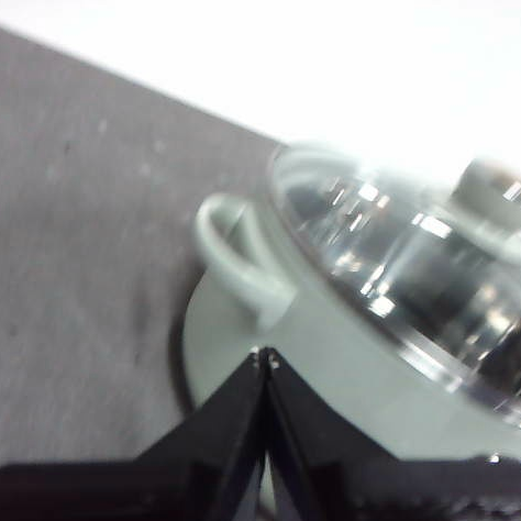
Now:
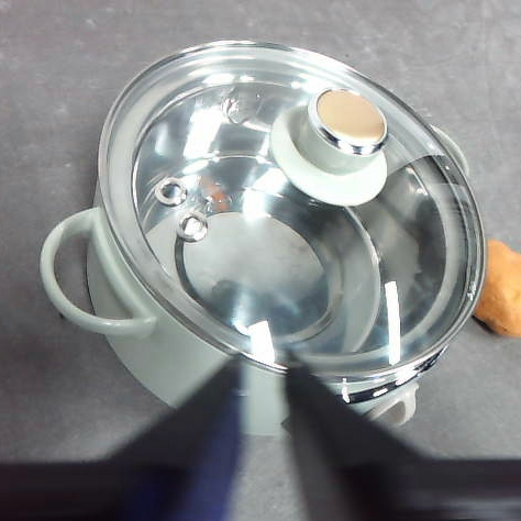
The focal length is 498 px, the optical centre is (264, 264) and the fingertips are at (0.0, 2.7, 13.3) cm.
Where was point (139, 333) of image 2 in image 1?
[267, 309]
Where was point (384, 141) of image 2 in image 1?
out of view
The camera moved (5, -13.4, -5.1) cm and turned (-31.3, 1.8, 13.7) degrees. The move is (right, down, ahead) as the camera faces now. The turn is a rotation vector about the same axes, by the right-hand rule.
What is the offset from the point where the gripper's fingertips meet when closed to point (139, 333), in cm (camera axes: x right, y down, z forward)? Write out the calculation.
In image 1: (267, 309)
Lens distortion: small
Without the rotation = (267, 309) rotated by (31.3, -1.8, -13.7) degrees = (227, 22)
Disparity in y = 22 - 333 = -311 px
Pixels from centre = 22 - 264 = -242 px
Depth = (focal length · move down - pixels from centre · move ahead) / disparity = (498 · (-13.4) - (-242) · (-5.1)) / (-311) = (-6673.2 - 1234.2) / (-311) = -7907.4 / (-311) = 25.4 cm
Right of the camera = (x - centre x) · depth / focal length = (139 - 264) · 25.4 / 498 = -6.4 cm
Down from the camera = (y - centre y) · depth / focal length = (333 - 264) · 25.4 / 498 = 3.5 cm
From the fingertips = (right, down, depth) - fingertips = (-6.4, 3.5, 25.4) - (0.0, 2.7, 13.3) = (-6.4, 0.8, 12.1) cm
Between the fingers? no
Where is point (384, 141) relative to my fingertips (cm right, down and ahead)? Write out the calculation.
In image 1: out of view, so can't triangulate
Depth ≈ 26.1 cm
Right of the camera = (x - centre x) · depth / focal length = (384 - 264) · 26.1 / 498 = 6.3 cm
Down from the camera = (y - centre y) · depth / focal length = (141 - 264) · 26.1 / 498 = -6.4 cm
From the fingertips = (right, down, depth) - fingertips = (6.3, -6.4, 26.1) - (0.0, 2.7, 13.3) = (6.3, -9.1, 12.8) cm
Between the fingers? no
